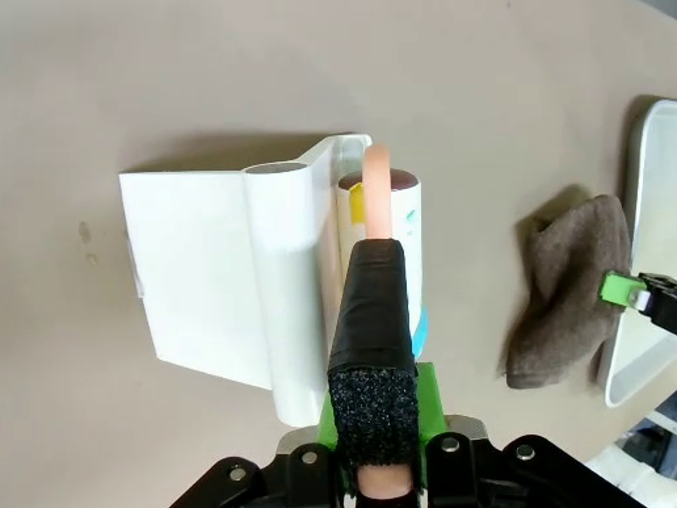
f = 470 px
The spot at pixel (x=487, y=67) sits 29.8 centimeters from the camera.
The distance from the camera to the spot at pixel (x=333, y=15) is 24.1 centimeters.
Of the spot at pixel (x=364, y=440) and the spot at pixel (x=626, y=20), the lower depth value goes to the spot at pixel (x=364, y=440).
